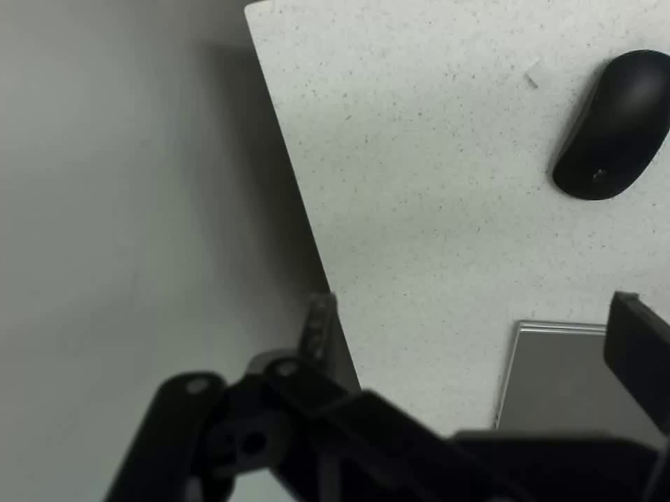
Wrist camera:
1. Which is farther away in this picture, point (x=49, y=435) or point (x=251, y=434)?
Point (x=49, y=435)
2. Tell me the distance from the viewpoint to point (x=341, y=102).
39 cm
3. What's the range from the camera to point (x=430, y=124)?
39 cm
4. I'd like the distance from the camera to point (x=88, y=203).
39 cm
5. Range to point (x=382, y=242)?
45 cm
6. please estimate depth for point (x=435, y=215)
43 cm
